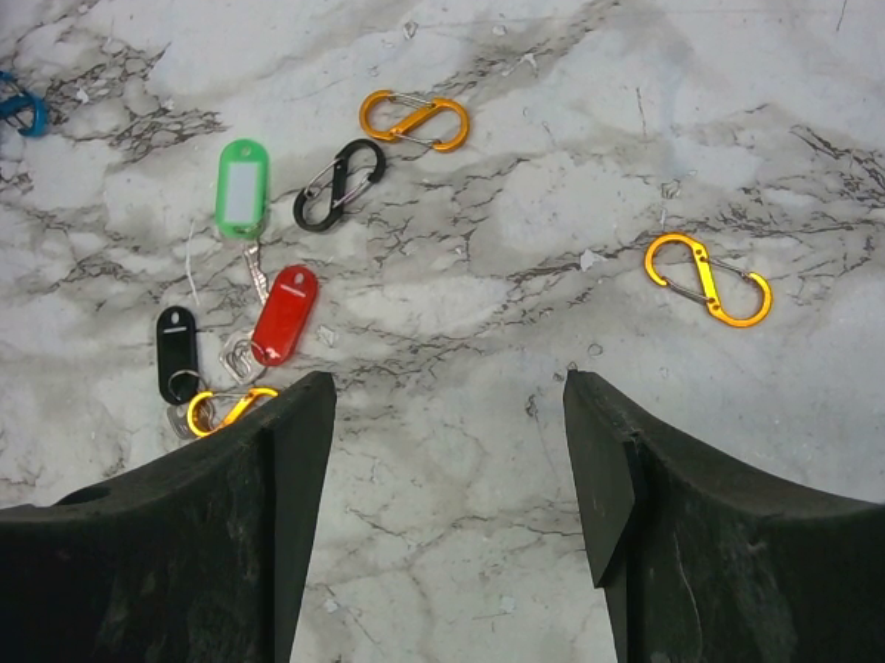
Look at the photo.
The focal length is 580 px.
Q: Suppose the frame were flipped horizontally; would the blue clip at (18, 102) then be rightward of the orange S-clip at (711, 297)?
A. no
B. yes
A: B. yes
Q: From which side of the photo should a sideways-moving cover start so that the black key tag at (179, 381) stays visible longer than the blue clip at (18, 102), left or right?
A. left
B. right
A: A. left
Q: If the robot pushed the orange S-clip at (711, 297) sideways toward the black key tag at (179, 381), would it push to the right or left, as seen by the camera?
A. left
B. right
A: A. left
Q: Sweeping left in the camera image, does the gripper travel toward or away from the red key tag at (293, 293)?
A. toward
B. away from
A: A. toward
